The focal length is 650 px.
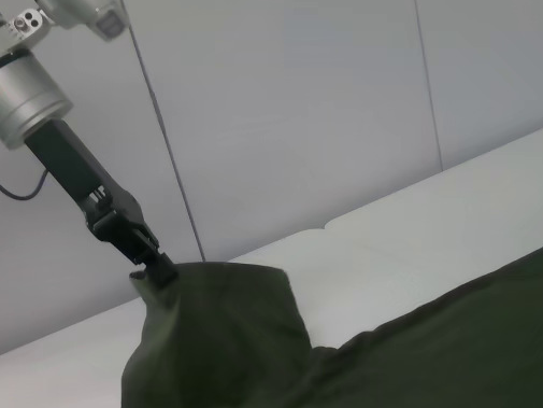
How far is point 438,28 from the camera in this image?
91.1 centimetres

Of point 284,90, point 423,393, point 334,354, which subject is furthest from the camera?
point 284,90

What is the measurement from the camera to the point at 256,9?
2.637 feet

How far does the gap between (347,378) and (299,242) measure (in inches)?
13.44

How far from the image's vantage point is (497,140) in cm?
99.7

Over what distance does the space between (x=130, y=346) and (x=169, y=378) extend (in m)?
0.190

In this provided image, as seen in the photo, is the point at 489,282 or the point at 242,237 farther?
the point at 242,237

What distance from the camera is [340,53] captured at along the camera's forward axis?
0.860 meters

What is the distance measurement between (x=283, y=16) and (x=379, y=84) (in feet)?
0.546

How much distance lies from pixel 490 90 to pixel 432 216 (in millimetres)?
285

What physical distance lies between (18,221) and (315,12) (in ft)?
1.437

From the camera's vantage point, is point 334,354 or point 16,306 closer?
point 334,354

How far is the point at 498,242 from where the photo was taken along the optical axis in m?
0.680

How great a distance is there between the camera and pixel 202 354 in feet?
1.676

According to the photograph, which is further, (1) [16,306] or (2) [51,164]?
(1) [16,306]

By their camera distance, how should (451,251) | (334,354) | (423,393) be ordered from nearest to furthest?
1. (423,393)
2. (334,354)
3. (451,251)

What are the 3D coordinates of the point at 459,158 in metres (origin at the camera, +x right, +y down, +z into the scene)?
(0.283, -0.068, 0.976)

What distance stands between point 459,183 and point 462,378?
450 millimetres

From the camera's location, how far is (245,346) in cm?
53.1

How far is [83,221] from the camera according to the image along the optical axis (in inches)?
30.50

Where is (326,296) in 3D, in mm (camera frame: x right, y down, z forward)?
(56, 95, 666)

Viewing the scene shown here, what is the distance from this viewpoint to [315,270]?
2.412ft

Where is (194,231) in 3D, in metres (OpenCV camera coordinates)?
(-0.098, 0.036, 0.830)
